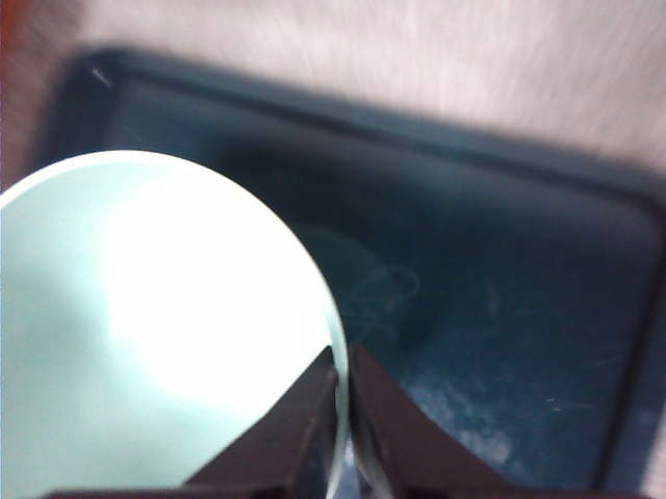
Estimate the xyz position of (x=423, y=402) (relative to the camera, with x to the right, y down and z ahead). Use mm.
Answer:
(30, 57, 173)

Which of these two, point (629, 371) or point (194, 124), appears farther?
point (194, 124)

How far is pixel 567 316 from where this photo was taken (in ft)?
0.540

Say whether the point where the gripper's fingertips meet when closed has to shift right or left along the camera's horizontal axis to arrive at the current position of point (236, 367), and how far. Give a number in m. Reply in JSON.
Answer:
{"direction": "left", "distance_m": 0.039}

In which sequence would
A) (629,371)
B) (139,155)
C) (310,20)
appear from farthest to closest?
(310,20) → (629,371) → (139,155)

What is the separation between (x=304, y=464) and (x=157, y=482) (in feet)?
0.350

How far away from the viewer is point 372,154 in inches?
7.20

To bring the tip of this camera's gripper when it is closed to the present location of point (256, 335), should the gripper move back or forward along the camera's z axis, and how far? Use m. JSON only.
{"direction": "forward", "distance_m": 0.045}

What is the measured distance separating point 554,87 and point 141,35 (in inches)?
6.87

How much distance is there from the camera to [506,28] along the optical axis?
17.8cm

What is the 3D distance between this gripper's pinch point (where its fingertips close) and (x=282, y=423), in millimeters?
42

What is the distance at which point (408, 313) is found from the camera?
176 millimetres

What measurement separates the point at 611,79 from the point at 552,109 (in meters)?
0.023

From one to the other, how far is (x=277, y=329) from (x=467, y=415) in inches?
2.96

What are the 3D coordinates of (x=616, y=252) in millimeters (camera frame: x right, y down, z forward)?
(95, 1, 163)

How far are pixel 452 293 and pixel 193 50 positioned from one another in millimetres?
150

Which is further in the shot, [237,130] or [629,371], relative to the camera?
[237,130]

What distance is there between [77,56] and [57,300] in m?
0.117

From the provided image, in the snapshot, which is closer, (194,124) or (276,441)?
(276,441)

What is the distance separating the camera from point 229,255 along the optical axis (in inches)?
6.45

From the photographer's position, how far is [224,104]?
19.8 centimetres

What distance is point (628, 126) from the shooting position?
0.167 m

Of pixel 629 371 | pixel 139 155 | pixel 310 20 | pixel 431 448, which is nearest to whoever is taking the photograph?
pixel 431 448

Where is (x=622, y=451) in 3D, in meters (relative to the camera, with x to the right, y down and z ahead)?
(0.094, 0.068, 0.157)

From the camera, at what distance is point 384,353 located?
6.97 inches

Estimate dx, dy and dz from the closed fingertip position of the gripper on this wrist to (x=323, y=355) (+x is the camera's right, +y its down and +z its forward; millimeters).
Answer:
(-5, -4, -10)

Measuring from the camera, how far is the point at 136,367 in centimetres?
17.3
